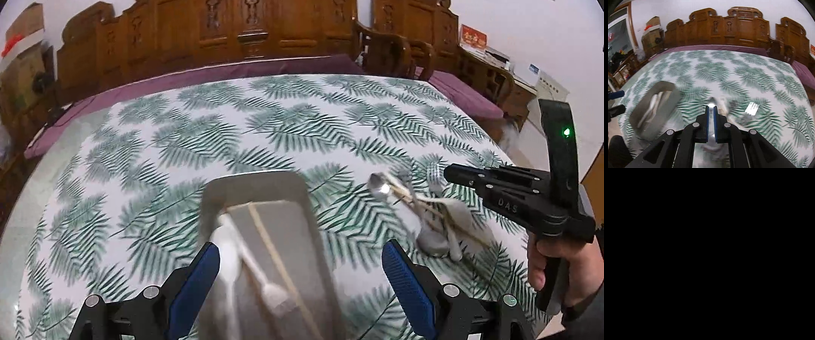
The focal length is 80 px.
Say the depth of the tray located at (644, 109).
227 mm.
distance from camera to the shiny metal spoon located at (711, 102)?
249 mm.
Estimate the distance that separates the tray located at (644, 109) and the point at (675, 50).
1388 mm.
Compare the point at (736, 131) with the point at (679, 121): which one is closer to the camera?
The point at (736, 131).
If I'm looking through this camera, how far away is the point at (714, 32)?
1121 mm.
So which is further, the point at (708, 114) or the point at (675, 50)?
The point at (675, 50).
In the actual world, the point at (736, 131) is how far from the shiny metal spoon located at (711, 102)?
184 mm.
